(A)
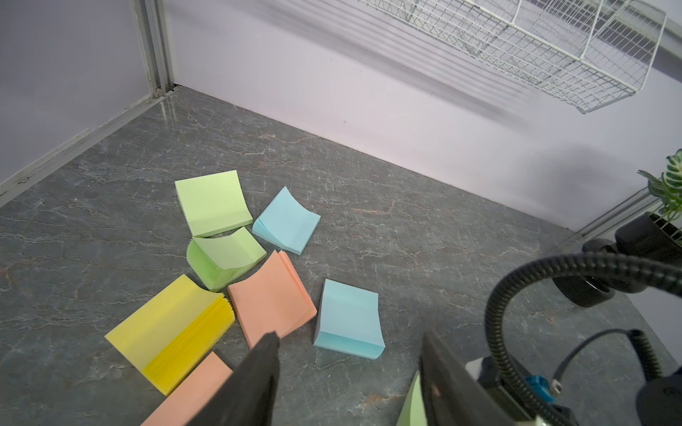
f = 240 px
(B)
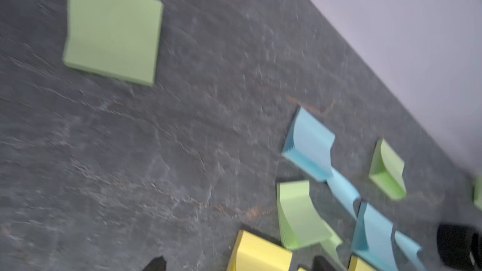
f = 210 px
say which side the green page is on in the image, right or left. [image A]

Left

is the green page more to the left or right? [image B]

Left

